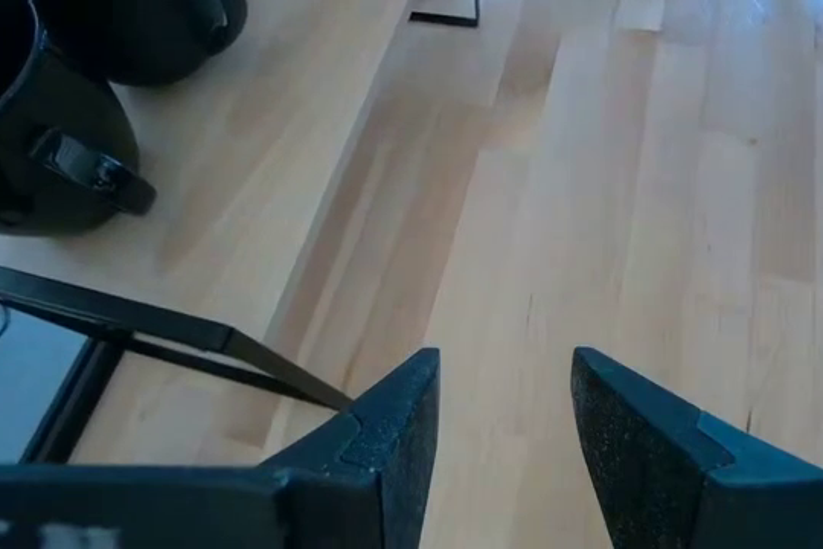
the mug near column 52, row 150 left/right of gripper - Left
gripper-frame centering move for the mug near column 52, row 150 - Left 18.6 cm / up 3.6 cm
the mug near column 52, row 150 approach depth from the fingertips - 12.0 cm
